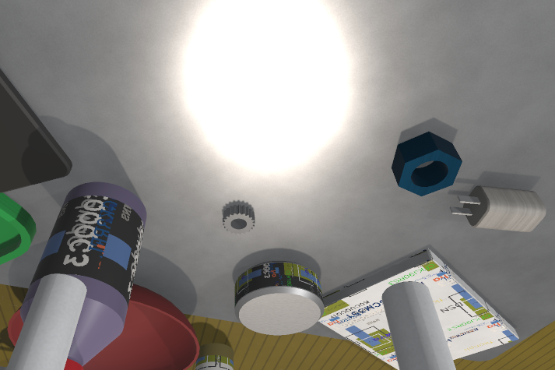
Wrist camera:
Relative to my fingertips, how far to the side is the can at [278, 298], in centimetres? right by 3.7 cm
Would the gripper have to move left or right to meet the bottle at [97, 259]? left
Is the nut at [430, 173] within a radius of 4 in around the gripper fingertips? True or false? false
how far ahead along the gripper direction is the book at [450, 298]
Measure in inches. 6.5 in
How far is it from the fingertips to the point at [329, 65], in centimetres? 19.1 cm
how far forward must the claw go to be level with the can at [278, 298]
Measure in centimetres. 14.1 cm
